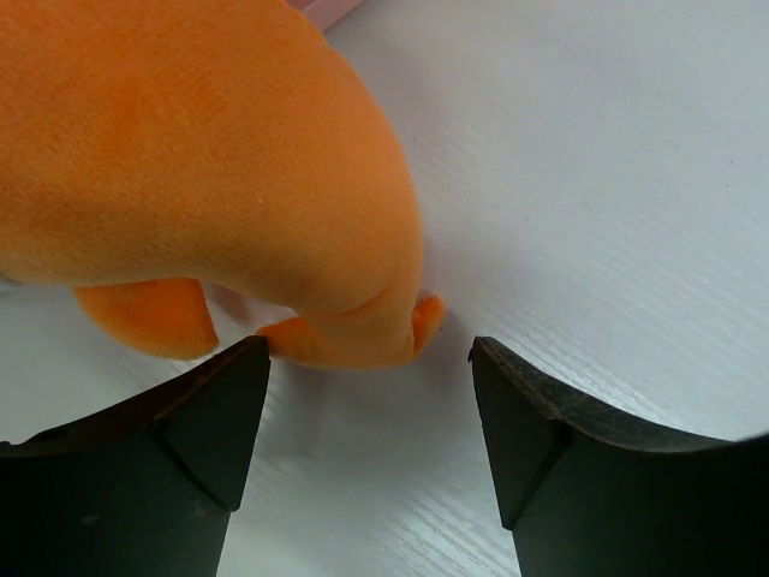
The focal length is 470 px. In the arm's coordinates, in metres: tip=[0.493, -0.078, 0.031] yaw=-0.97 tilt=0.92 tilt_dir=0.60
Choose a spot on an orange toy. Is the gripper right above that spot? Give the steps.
Orange toy: at (204, 156)
Where the gripper would land: (369, 346)
Error right in the image ≈ -0.028 m
Error up in the image ≈ 0.040 m
Image right, in the arm's axes = (cos(yaw), sin(yaw)) = (cos(-0.97), sin(-0.97)) = (0.565, -0.825)
Image up, in the arm's axes = (-sin(yaw), cos(yaw)) = (0.825, 0.565)
Move = error right * image right + error up * image up = -0.028 * (0.565, -0.825) + 0.040 * (0.825, 0.565) = (0.017, 0.046) m
Target = tip + move = (0.493, -0.078) + (0.017, 0.046) = (0.510, -0.032) m
Distance to move = sqrt(0.017^2 + 0.046^2) = 0.049 m
Lined up (within 0.02 m)? 0.049 >= 0.02, so no
